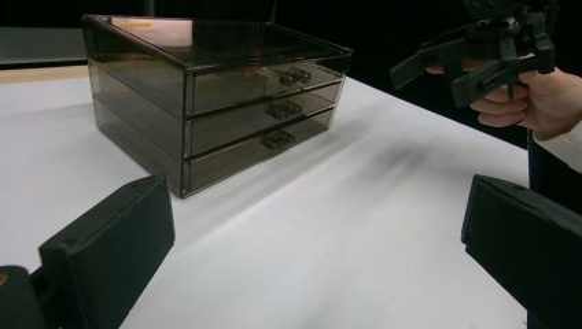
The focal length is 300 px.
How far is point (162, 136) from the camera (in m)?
0.222
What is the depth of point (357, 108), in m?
0.490
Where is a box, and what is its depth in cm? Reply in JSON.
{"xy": [220, 103], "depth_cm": 21.9}
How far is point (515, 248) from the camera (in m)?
0.067
